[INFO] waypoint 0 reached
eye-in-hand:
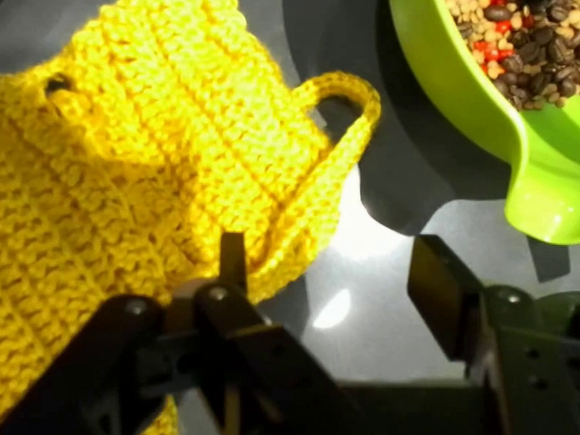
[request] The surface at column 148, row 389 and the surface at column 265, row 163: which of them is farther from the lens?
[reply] the surface at column 265, row 163
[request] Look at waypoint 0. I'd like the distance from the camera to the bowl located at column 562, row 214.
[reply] 188 mm
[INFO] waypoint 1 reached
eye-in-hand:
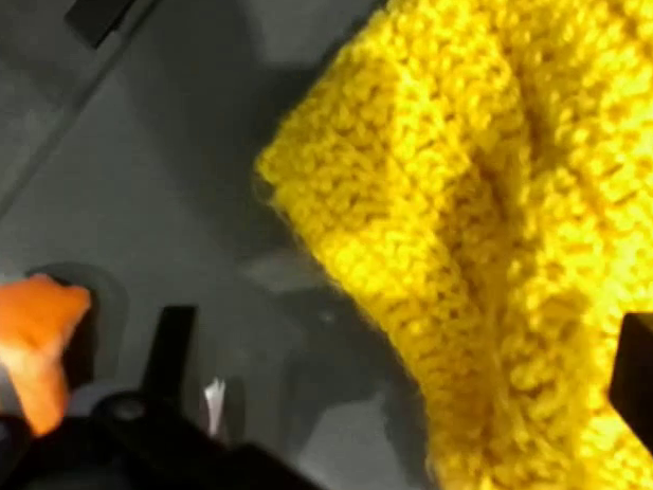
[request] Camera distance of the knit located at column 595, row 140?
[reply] 196 mm
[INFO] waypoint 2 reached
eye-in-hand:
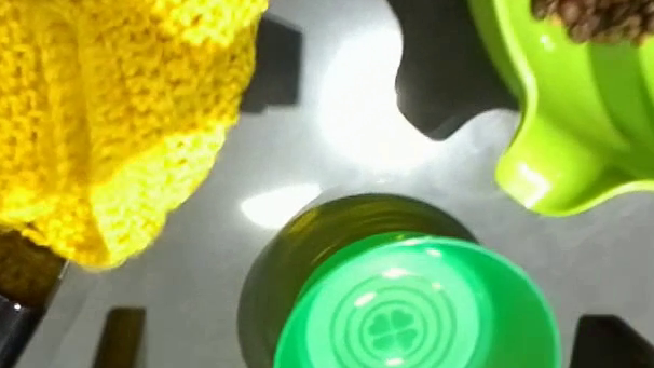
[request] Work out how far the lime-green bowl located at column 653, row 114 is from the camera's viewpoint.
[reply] 344 mm
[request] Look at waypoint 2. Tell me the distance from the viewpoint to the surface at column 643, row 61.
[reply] 345 mm
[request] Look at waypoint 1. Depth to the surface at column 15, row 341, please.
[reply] 234 mm
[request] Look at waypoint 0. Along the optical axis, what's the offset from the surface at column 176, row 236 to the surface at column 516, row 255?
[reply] 64 mm
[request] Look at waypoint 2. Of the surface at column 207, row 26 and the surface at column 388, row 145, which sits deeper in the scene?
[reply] the surface at column 388, row 145
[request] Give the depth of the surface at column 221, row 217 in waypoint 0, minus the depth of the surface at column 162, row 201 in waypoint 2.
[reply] -66 mm
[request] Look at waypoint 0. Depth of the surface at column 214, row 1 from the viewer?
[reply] 225 mm
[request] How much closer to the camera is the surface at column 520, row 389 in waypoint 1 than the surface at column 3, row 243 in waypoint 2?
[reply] 107 mm
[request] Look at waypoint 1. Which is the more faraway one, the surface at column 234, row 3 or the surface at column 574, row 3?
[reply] the surface at column 234, row 3
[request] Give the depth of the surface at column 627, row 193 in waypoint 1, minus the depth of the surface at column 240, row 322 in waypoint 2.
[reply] -170 mm
